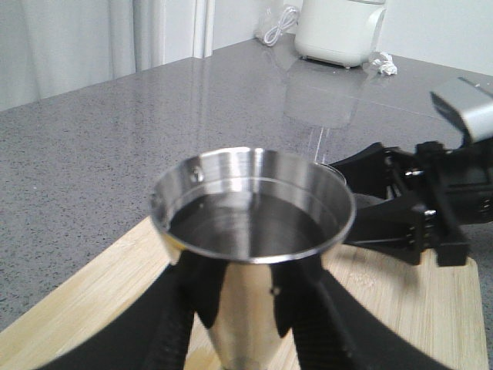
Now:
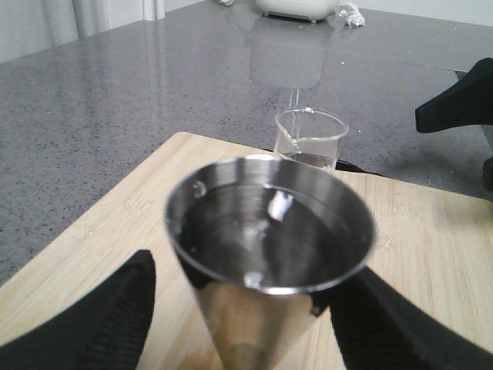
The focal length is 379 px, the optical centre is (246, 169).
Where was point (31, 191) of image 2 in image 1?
[90, 206]
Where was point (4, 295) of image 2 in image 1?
[70, 286]
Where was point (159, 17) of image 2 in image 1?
[207, 55]
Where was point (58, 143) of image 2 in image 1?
[113, 167]
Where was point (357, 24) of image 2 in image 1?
[389, 73]
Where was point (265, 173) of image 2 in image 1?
moved
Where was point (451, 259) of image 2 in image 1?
[424, 302]
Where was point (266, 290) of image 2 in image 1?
moved
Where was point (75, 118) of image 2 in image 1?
[128, 146]
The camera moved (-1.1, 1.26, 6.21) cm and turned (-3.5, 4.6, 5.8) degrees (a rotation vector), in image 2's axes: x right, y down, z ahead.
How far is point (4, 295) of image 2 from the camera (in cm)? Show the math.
In image 1: (70, 286)
Lens distortion: small
Without the rotation = (70, 286) rotated by (3.5, -4.6, -5.8) degrees = (47, 284)
Parallax in x = 47 - 4 = 43 px
Pixels from centre = 47 - 246 = -199 px
Depth = (focal length * move right - pixels from centre * move ahead) / parallax = (379 * (-1.1) - (-199) * 6.21) / 43 = (-416.9 - (-1235.79)) / 43 = 818.89 / 43 = 19.0 cm
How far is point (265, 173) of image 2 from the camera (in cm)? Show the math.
In image 1: it moved, so can't triangulate
Depth by eye ~ 12.2 cm
